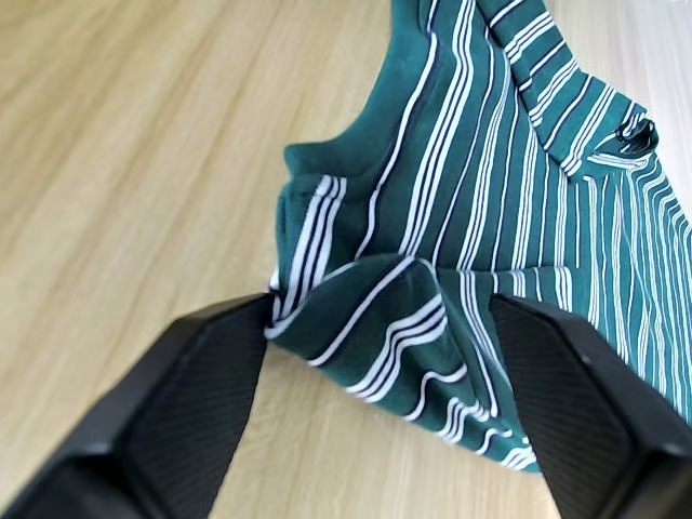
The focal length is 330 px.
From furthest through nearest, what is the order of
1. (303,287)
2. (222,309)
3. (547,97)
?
(547,97) → (303,287) → (222,309)

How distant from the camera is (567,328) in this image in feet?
0.222

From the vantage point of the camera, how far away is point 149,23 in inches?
4.34

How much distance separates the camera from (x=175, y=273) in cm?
10.1

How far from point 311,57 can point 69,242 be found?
0.379 ft

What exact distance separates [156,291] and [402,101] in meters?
0.132

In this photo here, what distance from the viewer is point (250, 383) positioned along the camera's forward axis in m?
0.083

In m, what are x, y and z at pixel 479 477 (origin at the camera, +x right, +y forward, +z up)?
(0.058, 0.147, -0.089)

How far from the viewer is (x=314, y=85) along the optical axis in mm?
138

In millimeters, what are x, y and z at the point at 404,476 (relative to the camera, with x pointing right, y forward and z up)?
(21, 129, -78)

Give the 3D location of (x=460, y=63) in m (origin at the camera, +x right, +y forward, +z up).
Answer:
(0.059, 0.178, 0.116)

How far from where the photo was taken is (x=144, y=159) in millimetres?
103

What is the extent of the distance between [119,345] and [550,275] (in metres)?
0.198

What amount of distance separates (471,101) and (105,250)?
18.4cm

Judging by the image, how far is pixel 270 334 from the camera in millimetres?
89

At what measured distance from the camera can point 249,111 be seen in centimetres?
12.1

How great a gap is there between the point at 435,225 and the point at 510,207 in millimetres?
53

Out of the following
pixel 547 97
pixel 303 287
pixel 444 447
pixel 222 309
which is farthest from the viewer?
pixel 547 97

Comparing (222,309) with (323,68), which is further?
(323,68)

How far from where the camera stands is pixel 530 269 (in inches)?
6.79

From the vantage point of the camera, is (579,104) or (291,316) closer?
(291,316)

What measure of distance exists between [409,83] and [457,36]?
0.185ft

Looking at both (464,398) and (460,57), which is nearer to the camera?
(464,398)
